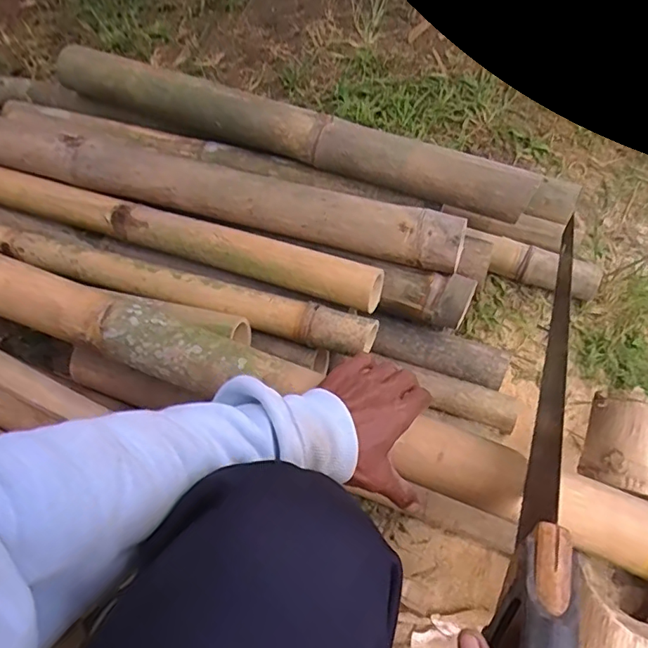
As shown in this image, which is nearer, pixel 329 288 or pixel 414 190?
pixel 329 288

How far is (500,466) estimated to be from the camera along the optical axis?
44.9 centimetres

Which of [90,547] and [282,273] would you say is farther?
[282,273]

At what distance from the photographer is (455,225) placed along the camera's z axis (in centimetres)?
55.4

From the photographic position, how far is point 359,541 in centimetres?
26.6

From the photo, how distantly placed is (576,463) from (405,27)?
2.530 feet

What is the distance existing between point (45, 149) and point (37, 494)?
0.515 metres

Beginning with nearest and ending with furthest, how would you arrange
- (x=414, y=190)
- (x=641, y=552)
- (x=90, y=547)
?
(x=90, y=547) → (x=641, y=552) → (x=414, y=190)

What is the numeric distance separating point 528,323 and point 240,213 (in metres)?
0.403

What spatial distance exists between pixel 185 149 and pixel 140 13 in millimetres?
415

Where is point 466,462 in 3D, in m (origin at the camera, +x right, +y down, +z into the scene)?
(0.125, 0.121, 0.451)

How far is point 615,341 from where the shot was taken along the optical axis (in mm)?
668

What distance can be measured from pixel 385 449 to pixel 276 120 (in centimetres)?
44.3

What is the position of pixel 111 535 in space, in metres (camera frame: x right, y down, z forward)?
(-0.122, 0.121, 0.296)

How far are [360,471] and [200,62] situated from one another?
2.497 ft

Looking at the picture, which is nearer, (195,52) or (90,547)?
(90,547)

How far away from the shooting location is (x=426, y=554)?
0.603m

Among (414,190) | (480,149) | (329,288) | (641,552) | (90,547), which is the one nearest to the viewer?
(90,547)

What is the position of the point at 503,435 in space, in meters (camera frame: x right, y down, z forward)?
(0.216, 0.134, 0.619)

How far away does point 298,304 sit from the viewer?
578 mm

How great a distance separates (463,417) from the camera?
626 millimetres

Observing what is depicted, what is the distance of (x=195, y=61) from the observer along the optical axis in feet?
2.847

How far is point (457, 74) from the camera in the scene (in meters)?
0.864
